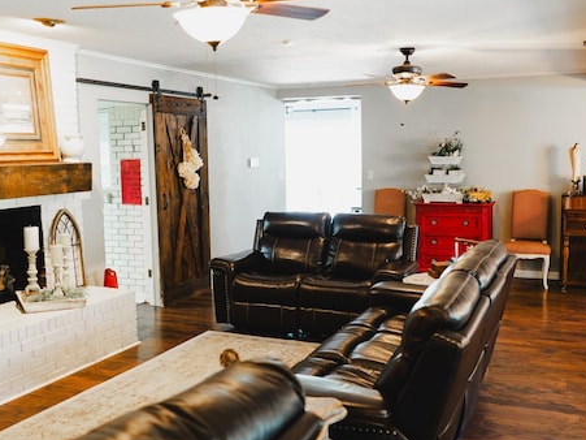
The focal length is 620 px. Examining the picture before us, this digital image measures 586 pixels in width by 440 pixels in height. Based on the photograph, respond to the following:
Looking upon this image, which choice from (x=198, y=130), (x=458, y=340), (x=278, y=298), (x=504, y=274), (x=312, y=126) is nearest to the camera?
(x=458, y=340)

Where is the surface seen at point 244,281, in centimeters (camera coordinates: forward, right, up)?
(510, -40, -51)

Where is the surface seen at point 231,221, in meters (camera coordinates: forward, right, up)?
(7.53, -0.74, -0.02)

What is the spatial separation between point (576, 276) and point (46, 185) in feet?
18.0

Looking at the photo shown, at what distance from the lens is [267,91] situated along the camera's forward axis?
830cm

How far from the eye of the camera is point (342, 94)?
8.22 metres

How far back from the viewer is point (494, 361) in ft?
14.5

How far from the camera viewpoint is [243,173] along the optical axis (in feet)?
25.4

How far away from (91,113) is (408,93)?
8.93 ft

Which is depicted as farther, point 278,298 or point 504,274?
point 278,298

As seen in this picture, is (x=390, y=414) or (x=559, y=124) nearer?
(x=390, y=414)

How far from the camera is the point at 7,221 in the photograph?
4.75 m

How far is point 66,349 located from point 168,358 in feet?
2.35

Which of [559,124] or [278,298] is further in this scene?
[559,124]

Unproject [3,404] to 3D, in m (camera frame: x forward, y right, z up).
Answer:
(3.86, -1.82, -1.15)

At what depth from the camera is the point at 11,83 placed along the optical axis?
4.53m

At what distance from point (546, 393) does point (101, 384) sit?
285 centimetres

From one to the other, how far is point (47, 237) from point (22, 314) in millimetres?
806

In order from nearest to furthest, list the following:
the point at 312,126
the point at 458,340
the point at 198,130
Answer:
the point at 458,340 < the point at 198,130 < the point at 312,126

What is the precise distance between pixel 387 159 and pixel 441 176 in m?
0.80

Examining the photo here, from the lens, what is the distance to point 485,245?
347 centimetres

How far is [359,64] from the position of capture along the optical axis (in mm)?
6266

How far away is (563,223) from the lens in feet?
21.9
